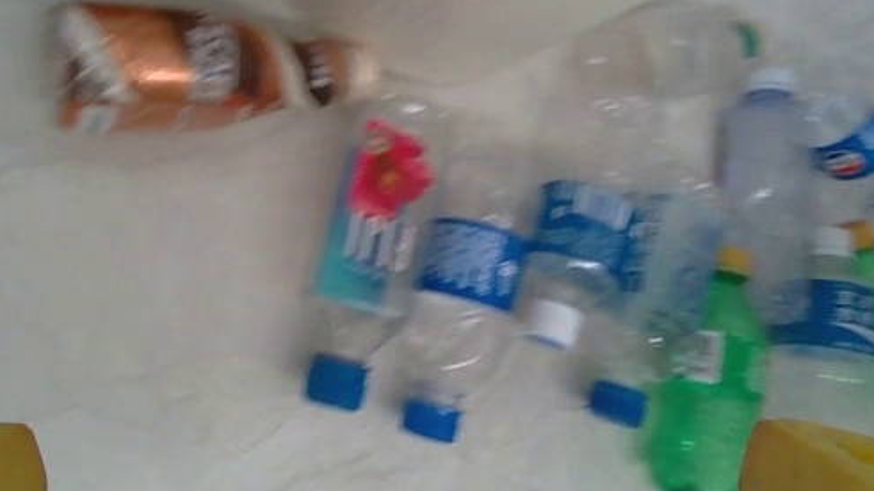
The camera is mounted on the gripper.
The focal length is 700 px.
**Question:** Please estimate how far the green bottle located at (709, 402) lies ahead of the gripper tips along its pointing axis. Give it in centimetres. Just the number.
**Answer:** 25.1

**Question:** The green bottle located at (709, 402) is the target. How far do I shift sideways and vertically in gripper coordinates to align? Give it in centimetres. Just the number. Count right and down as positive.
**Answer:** (19.4, 22.1)

